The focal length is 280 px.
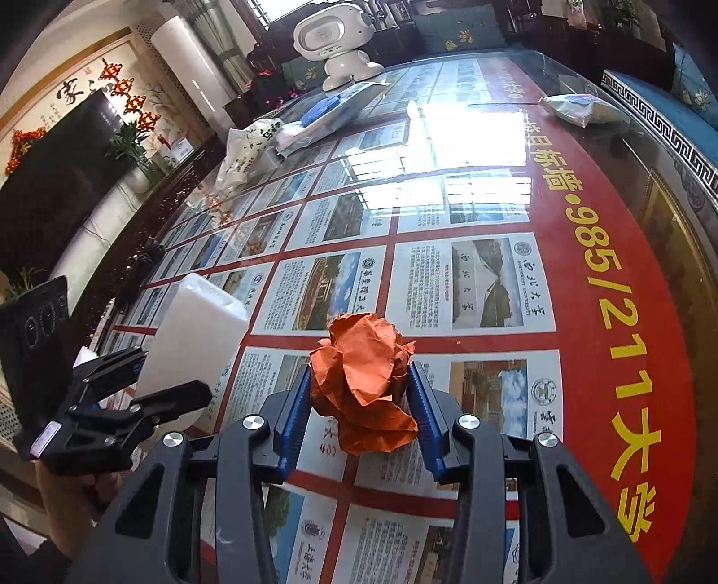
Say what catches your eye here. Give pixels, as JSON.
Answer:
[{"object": "table", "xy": [628, 279]}]

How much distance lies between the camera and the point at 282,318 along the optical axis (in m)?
0.194

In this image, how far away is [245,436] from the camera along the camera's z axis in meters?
0.070

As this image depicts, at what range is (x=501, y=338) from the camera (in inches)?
4.97

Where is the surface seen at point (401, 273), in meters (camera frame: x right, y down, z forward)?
(0.028, -0.018, 0.174)

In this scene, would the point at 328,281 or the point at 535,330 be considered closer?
the point at 535,330

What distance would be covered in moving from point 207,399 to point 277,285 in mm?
110

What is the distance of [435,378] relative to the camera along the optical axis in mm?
130

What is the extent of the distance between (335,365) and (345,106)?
41.7 cm

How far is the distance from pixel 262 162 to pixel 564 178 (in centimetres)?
41.6

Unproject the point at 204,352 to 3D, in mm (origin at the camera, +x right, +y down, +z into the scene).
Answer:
(-91, 30, 144)

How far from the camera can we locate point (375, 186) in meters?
0.244

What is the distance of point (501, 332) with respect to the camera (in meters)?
0.128

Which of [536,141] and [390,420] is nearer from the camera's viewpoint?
[390,420]

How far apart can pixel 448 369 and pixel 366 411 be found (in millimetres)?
51

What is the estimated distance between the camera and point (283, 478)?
0.209 ft

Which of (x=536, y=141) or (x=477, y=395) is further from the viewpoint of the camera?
(x=536, y=141)

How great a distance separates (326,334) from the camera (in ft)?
0.560
